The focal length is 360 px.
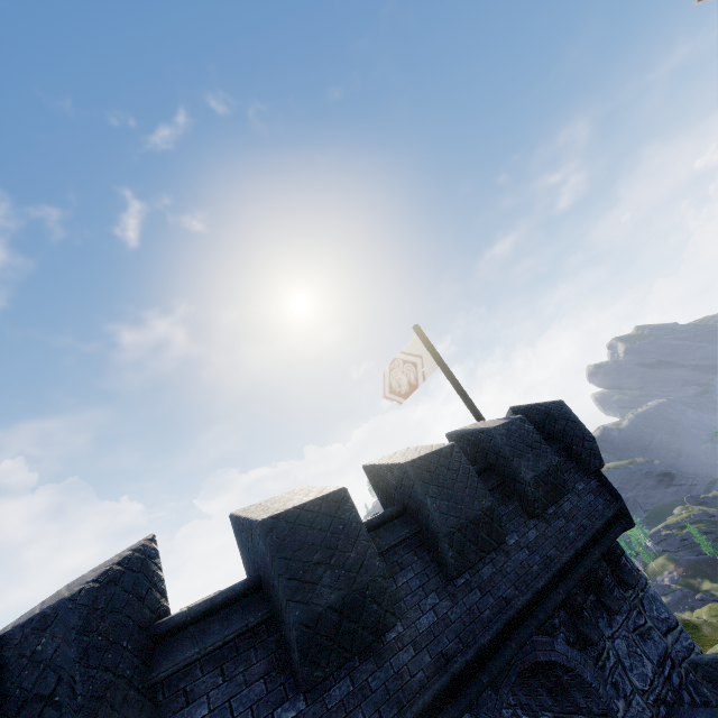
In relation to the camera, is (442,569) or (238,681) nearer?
(238,681)

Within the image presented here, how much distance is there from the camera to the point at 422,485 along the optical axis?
5820 mm

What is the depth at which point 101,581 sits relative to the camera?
3652 mm

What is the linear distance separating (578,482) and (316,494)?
664cm

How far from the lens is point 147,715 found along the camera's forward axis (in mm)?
3365

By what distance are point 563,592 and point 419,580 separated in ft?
9.98

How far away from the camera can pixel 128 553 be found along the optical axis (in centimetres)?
410

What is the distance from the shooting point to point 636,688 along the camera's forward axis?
628 centimetres

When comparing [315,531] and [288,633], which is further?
[315,531]

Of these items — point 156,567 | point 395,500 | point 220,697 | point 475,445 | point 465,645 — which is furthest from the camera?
point 475,445

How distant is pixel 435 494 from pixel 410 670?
2249mm

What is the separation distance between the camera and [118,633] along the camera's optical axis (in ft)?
11.6

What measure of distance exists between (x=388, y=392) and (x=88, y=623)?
10416 mm

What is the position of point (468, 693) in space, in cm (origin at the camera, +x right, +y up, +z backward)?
(145, -444, -476)

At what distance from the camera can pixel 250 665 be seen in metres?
3.96

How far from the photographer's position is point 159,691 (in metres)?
3.56

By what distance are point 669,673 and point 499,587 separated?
427cm

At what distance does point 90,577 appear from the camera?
366 cm

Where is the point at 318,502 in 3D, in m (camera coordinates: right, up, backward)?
(-0.56, -1.96, -4.91)

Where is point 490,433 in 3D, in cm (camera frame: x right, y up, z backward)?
(275, -156, -750)

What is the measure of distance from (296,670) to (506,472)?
5.11 m

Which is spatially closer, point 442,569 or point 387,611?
point 387,611

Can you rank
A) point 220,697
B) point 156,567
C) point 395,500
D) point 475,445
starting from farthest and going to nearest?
point 475,445, point 395,500, point 156,567, point 220,697
